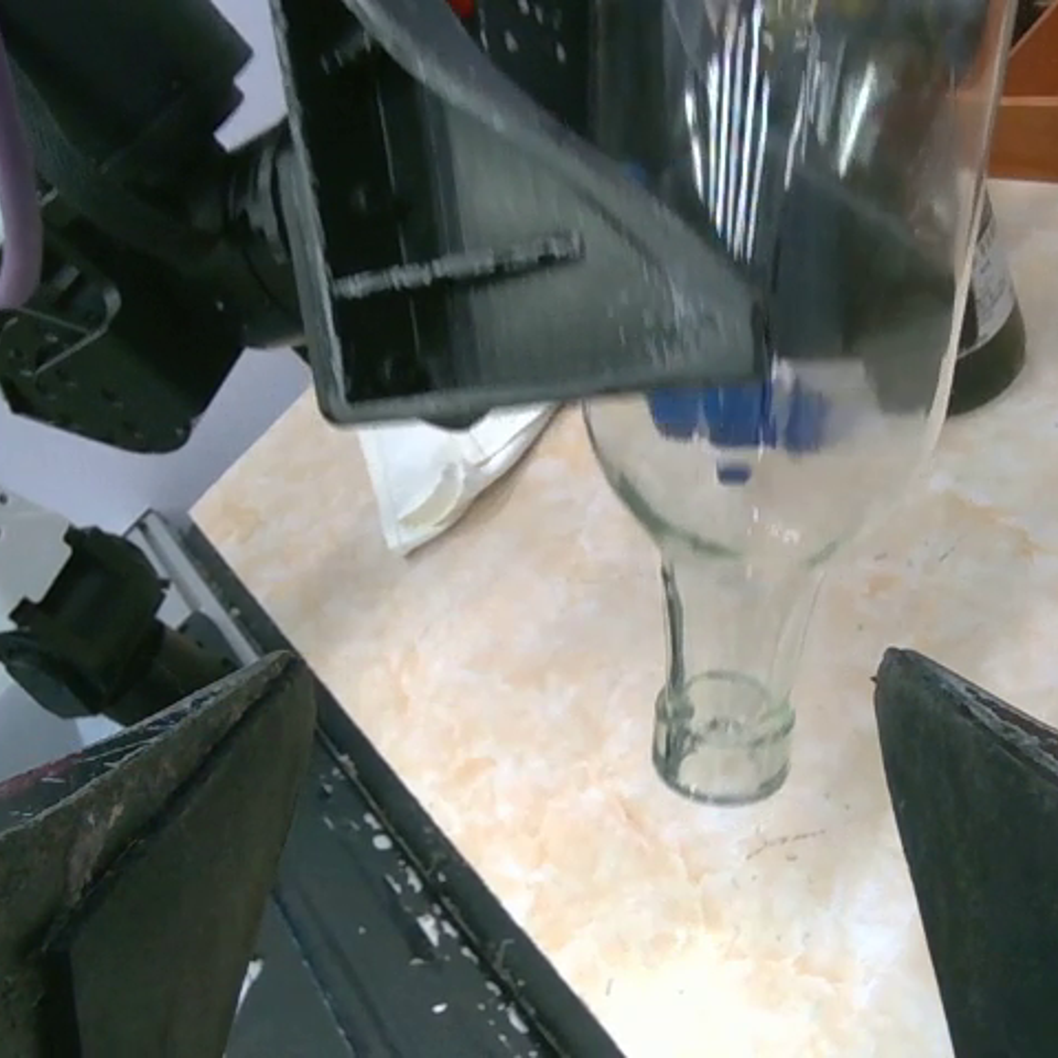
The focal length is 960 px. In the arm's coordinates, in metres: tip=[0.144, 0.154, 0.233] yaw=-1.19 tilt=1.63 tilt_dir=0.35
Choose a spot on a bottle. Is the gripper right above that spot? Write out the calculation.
Bottle: pixel (992, 342)
Going straight down, the gripper lands at: (951, 1053)
Offset right in the picture ≈ 0.093 m
Offset up in the picture ≈ 0.263 m
Picture right, in the arm's axes = (cos(yaw), sin(yaw)) = (cos(-1.19), sin(-1.19)) = (0.372, -0.928)
Picture up, in the arm's axes = (-sin(yaw), cos(yaw)) = (0.928, 0.372)
Move = offset right × picture right + offset up × picture up = 0.093 × (0.372, -0.928) + 0.263 × (0.928, 0.372) = (0.279, 0.012) m
Target = tip + move = (0.144, 0.154) + (0.279, 0.012) = (0.423, 0.166) m
Distance to move = √(0.279² + 0.012²) = 0.279 m
Lined up (within 0.02 m)? 0.279 ≥ 0.02, so no
